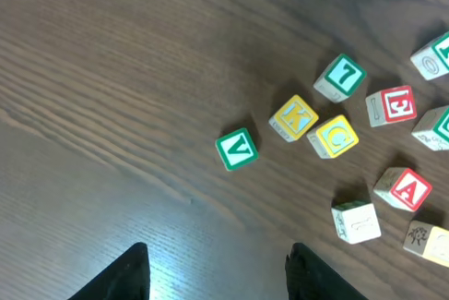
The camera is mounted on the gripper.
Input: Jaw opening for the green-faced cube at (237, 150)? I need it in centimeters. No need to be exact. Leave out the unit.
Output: 3
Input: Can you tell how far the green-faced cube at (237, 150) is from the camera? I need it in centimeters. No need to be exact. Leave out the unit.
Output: 27
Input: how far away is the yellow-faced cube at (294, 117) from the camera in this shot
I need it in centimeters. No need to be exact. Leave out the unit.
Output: 27
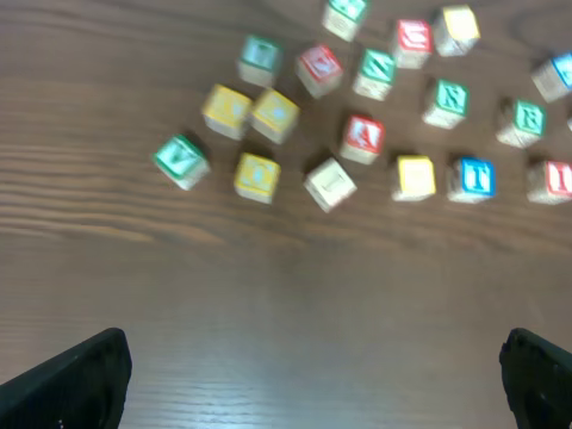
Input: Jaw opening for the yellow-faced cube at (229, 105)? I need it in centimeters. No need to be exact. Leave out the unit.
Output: 4
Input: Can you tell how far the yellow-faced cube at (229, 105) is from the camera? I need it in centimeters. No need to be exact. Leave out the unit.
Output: 33
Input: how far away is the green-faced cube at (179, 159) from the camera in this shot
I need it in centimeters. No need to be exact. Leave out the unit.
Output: 32
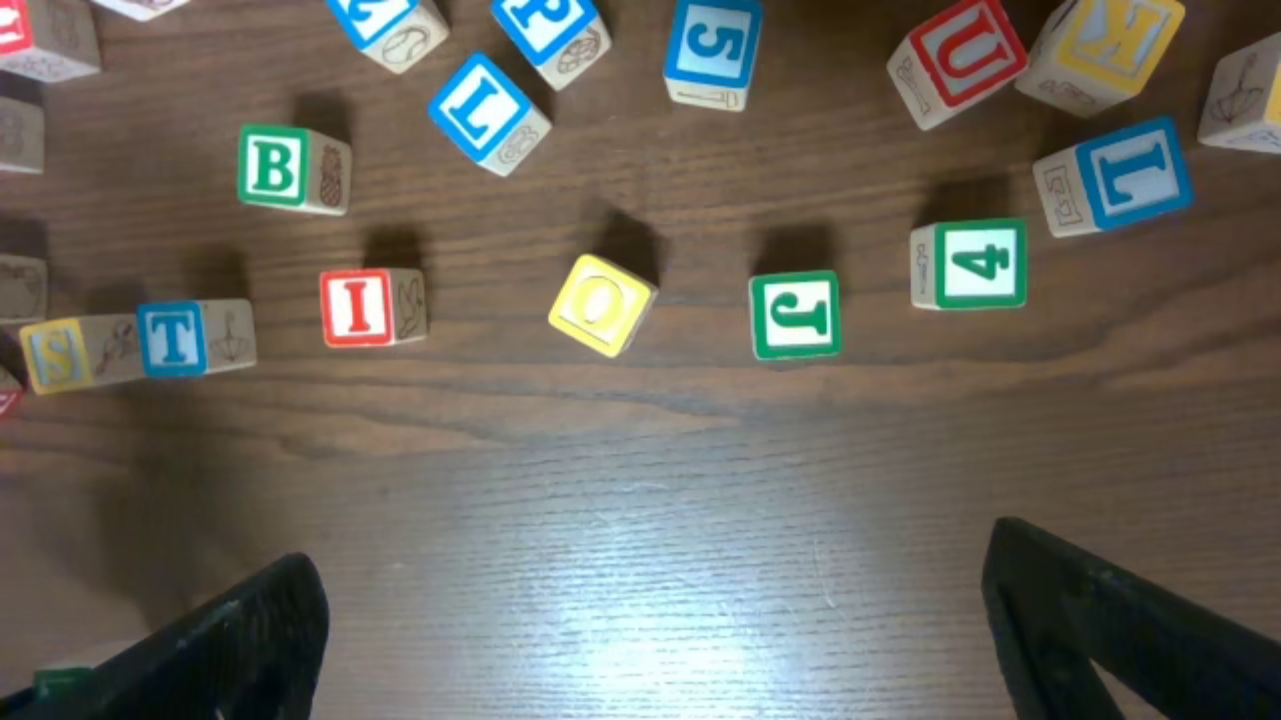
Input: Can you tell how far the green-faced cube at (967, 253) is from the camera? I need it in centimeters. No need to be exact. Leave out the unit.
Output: 22
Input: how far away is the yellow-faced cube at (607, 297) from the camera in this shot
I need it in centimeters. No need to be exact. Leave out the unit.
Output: 24
